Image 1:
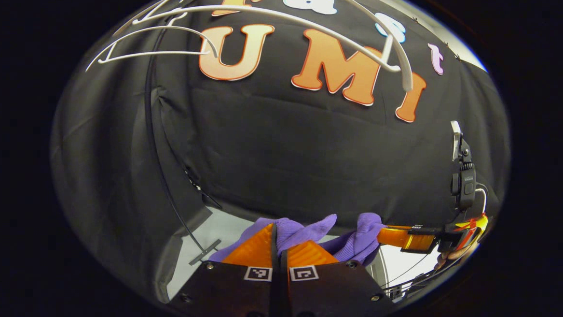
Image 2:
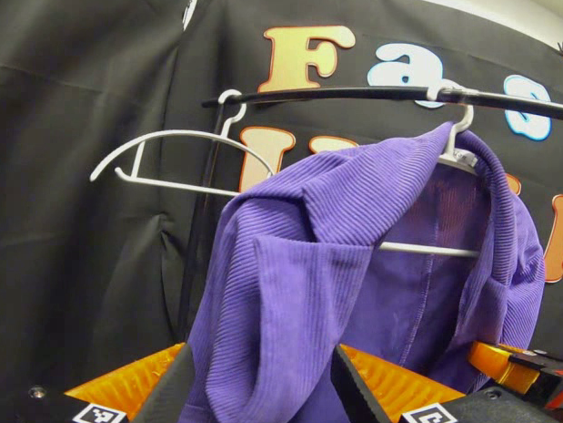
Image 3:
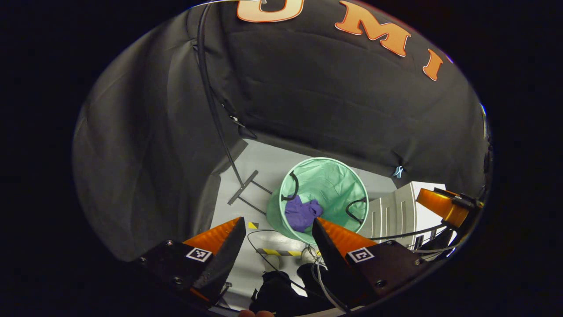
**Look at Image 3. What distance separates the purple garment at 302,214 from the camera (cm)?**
88.1

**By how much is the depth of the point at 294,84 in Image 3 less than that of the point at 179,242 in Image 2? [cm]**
31.1

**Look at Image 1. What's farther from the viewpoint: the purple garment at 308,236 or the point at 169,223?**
point at 169,223

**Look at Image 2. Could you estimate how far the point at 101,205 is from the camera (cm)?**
64.3

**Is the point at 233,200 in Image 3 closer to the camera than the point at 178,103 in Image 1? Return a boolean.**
false

